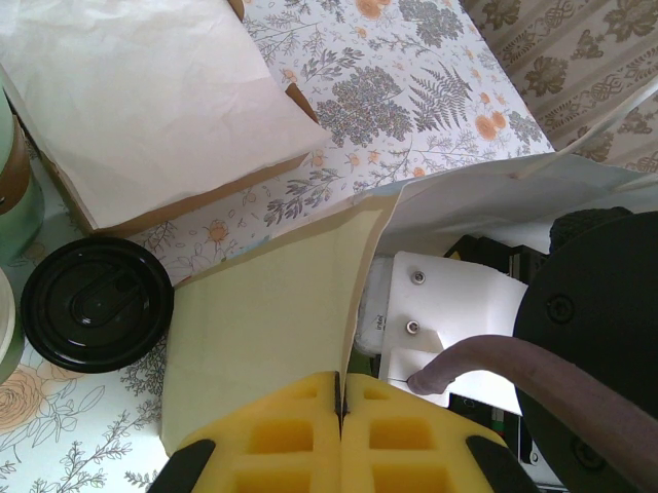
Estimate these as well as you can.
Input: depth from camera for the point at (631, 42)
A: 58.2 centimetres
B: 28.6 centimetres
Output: A
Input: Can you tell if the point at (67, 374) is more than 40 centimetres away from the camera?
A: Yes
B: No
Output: B
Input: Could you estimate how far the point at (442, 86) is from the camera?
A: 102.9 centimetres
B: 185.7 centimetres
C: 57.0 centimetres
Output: C
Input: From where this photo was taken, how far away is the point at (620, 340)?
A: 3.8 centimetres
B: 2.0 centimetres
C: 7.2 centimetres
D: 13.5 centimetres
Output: C
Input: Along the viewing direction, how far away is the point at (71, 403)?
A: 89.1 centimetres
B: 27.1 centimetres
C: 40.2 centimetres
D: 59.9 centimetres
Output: B
